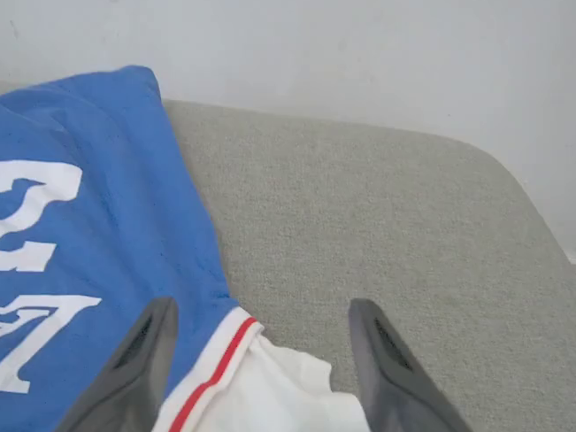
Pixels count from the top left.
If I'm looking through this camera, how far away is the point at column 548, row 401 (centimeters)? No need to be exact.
26 cm
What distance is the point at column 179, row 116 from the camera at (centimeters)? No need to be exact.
41 cm
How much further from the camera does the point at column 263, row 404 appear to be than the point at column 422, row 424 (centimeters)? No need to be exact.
13 cm
